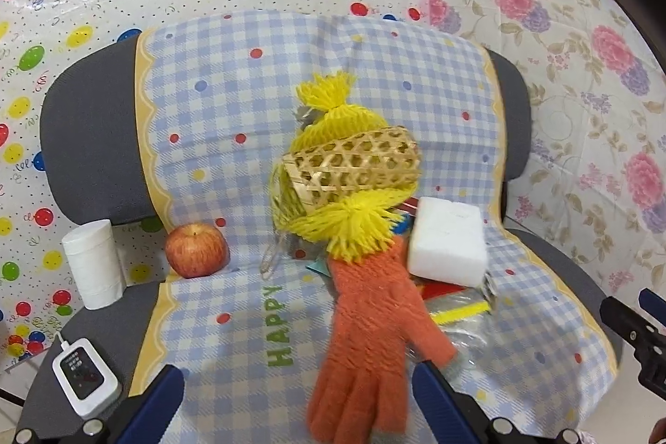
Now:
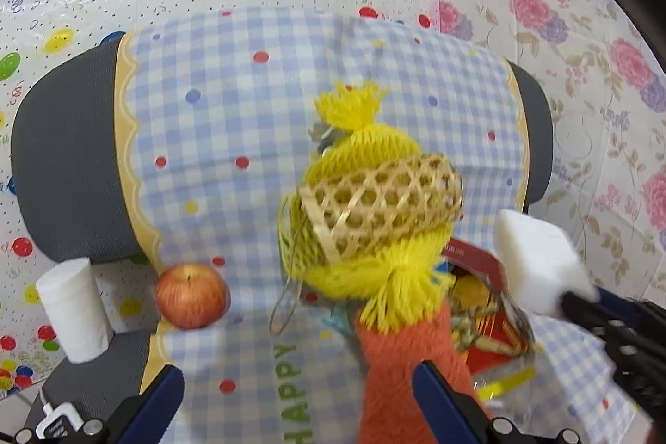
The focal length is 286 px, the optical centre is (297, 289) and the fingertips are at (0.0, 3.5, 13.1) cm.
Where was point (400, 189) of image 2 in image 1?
[363, 153]
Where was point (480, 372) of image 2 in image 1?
[433, 299]
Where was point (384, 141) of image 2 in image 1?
[352, 117]
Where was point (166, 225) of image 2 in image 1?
[177, 190]
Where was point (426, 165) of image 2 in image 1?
[386, 135]
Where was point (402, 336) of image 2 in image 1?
[365, 266]
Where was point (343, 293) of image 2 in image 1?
[317, 235]
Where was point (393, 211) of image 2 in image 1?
[358, 170]
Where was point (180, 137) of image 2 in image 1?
[190, 118]
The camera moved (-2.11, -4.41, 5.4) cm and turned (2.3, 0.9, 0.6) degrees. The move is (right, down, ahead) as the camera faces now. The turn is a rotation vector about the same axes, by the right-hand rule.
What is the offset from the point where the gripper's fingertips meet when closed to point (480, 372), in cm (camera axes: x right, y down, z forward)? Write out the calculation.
Match in image 1: (433, 299)
Lens distortion: too large to triangulate
Depth ≈ 16.9 cm
Right of the camera ≈ 13.3 cm
Down from the camera ≈ 6.0 cm
Offset = (right, down, depth) − fingertips = (13.3, 6.0, 16.9) − (0.0, 3.5, 13.1) = (13.3, 2.5, 3.8) cm
Between the fingers? no
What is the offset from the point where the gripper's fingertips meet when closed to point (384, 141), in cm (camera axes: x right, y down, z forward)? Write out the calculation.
Match in image 1: (352, 117)
Lens distortion: significant, but it mostly cancels in the depth
Corrected for the turn = (352, 117) rotated by (-2.3, -0.9, -0.6) degrees = (344, 132)
Parallax in x = 344 − 384 = -40 px
Pixels from centre = 344 − 297 = 47 px
Depth = (focal length × move right − pixels from centre × move ahead) / parallax = (286 × (-2.11) − 47 × 5.4) / (-40) = (-603.46 − 253.8) / (-40) = -857.26 / (-40) = 21.4 cm
Right of the camera ≈ 7.5 cm
Down from the camera ≈ -12.8 cm
Offset = (right, down, depth) − fingertips = (7.5, -12.8, 21.4) − (0.0, 3.5, 13.1) = (7.5, -16.3, 8.3) cm
Between the fingers? no
